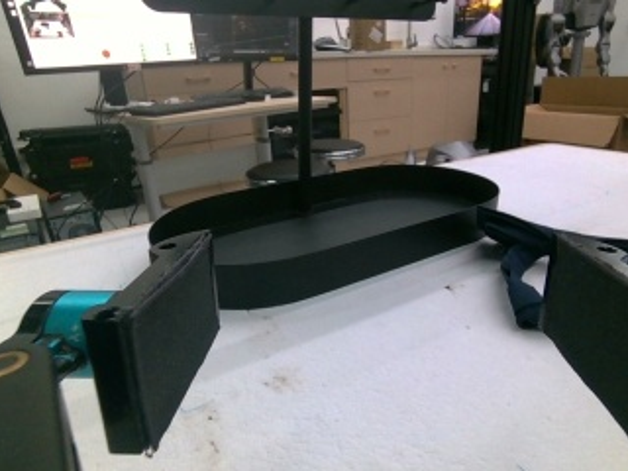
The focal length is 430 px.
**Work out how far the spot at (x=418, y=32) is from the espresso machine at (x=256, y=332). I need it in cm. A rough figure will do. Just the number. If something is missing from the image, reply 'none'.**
none

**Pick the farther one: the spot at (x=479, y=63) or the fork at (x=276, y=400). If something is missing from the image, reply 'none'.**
none

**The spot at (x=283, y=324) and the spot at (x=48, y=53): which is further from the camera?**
spot at (x=48, y=53)

